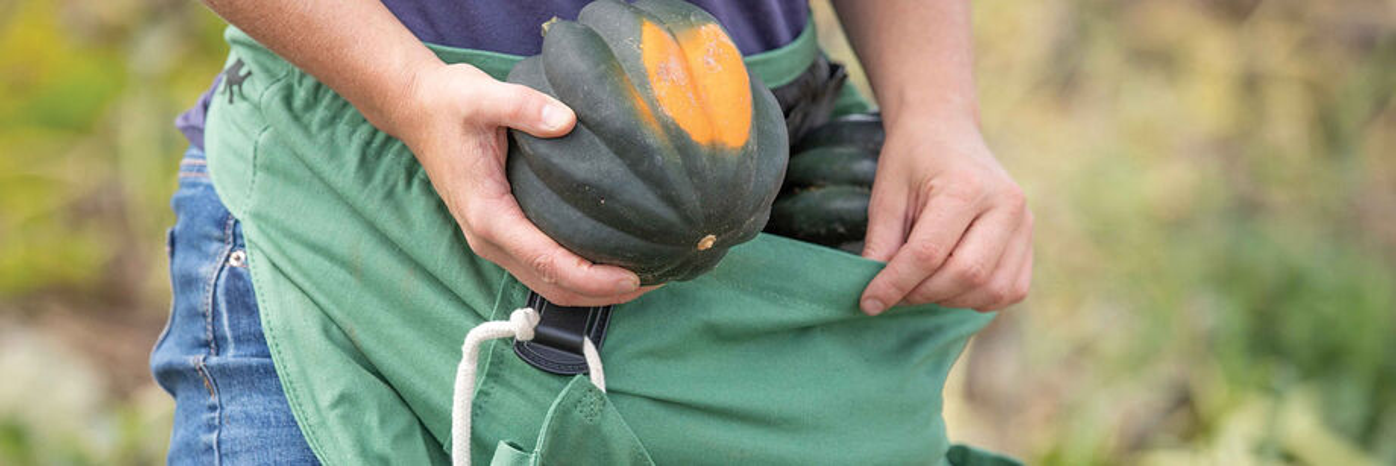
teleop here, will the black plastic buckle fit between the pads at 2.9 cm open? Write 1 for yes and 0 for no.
0
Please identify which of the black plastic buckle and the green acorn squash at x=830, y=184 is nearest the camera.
The black plastic buckle is in front.
